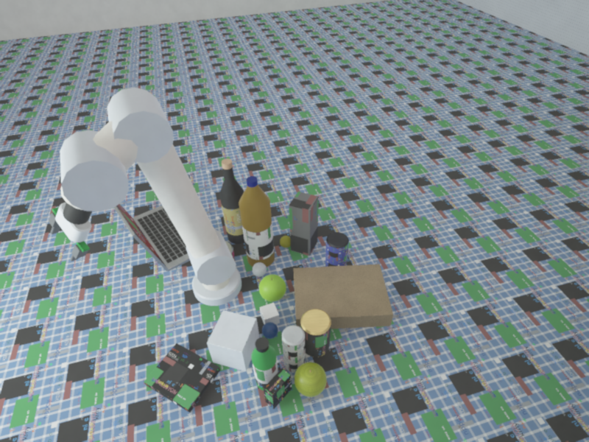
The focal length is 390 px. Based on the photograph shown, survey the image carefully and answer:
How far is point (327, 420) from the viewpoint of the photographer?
892 mm

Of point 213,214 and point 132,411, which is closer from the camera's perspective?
point 132,411

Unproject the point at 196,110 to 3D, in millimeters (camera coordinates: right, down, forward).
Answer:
(-508, -577, 2053)

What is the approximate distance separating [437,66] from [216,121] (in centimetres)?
141.4

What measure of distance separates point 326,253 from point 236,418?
50.4cm

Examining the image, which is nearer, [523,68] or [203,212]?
[203,212]

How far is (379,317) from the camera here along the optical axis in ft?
3.40

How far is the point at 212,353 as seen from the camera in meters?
0.97

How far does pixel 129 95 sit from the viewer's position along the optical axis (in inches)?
30.27

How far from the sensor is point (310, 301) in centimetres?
106.8

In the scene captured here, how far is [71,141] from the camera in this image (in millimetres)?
728

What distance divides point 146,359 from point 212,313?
0.669 ft

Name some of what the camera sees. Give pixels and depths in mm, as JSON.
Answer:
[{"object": "bottle", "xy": [257, 224], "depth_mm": 1109}, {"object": "box", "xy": [233, 340], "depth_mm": 943}, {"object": "ball", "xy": [269, 330], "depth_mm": 1023}]

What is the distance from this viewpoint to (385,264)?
1.24 metres

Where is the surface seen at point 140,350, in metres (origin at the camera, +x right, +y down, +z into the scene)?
(-0.404, 0.339, 1.033)

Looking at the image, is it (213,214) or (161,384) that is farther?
(213,214)

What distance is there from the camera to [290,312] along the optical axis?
1109 millimetres

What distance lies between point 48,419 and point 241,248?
2.175 ft
